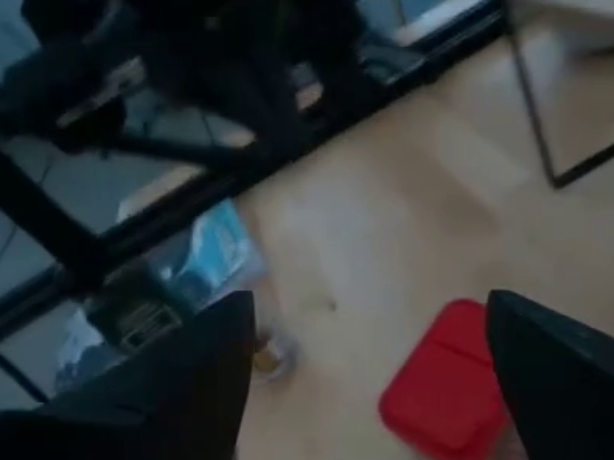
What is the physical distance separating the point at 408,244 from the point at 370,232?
0.140ft

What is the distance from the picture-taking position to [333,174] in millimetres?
517

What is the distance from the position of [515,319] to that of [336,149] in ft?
1.55

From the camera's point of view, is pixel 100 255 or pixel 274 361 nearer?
pixel 274 361

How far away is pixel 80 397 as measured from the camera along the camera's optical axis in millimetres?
62

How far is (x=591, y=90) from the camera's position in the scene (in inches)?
16.15

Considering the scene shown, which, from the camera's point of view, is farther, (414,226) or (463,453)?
(414,226)

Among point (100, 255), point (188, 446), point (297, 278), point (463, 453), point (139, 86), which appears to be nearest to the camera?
point (188, 446)

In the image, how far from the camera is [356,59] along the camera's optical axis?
55.5 centimetres

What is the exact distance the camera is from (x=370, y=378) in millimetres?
316

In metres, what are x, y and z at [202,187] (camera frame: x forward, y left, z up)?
(0.608, 0.124, 0.051)

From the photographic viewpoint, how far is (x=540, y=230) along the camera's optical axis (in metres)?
0.33

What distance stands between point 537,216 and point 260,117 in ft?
0.69

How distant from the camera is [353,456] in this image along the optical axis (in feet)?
0.93

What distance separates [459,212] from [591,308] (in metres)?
0.13

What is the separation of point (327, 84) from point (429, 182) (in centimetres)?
19.7

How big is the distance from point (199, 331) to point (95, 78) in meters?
0.19

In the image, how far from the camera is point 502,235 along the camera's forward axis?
0.35m

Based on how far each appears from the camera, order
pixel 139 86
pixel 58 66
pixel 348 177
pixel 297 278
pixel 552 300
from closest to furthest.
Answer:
pixel 58 66, pixel 139 86, pixel 552 300, pixel 297 278, pixel 348 177

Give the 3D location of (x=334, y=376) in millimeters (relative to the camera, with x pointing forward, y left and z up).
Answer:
(330, -18, -95)

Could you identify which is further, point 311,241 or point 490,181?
point 311,241

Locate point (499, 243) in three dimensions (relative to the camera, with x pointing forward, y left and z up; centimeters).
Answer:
(34.3, -13.2, -0.9)

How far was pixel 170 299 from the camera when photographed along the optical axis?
398 mm
